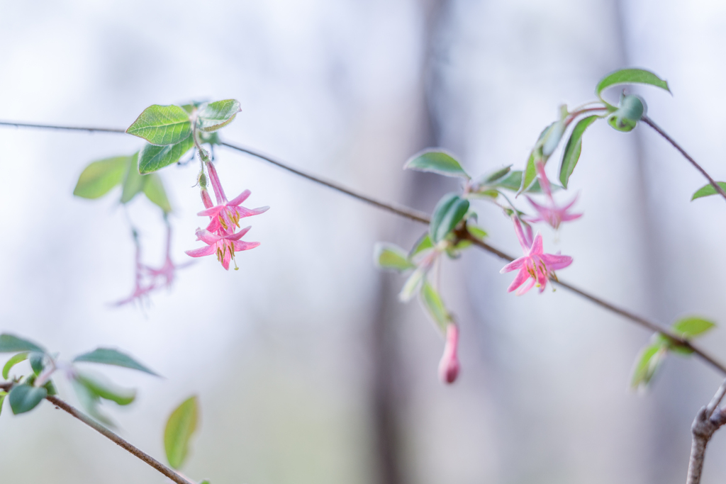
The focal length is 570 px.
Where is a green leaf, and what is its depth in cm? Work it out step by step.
Pixel: (113, 359)
Opposite edges: (74, 358), (158, 375)
Apparent span = √((158 - 74)² + (375 - 358)²) = 86 px
True span ≈ 3.2 cm
Depth = focal length × true span / apparent span = 570 × 3.2 / 86 = 21.2 cm
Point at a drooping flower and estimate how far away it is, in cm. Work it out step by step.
Pixel: (533, 263)
Opposite edges: (530, 229), (532, 288)
Apparent span = √((532 - 530)² + (288 - 229)²) = 59 px
True span ≈ 2.0 cm
Depth = focal length × true span / apparent span = 570 × 2.0 / 59 = 19.3 cm
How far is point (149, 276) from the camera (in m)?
0.295
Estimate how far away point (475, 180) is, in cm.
24.0
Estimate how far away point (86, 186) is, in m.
0.266
